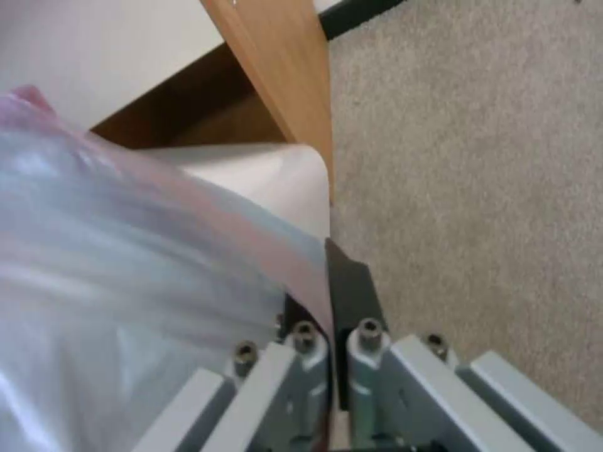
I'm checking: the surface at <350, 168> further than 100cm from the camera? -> no
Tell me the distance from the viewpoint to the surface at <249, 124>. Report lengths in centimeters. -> approx. 59.9cm
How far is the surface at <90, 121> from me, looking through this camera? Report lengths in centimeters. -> approx. 42.2cm
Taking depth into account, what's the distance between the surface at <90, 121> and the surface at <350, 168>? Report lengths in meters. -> approx. 0.405m
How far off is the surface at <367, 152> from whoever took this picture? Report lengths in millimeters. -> approx. 546mm
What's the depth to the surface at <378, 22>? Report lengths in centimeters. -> approx. 64.1cm
